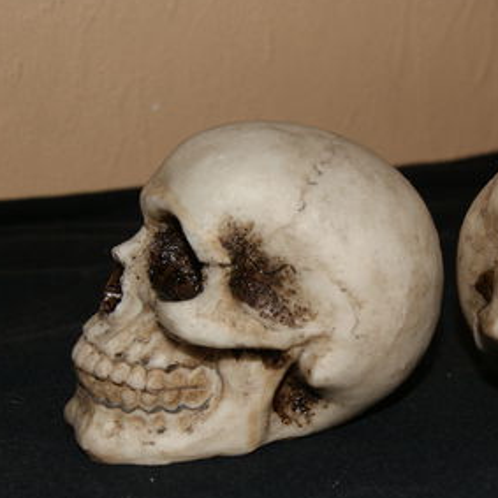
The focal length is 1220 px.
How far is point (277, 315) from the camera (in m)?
0.417
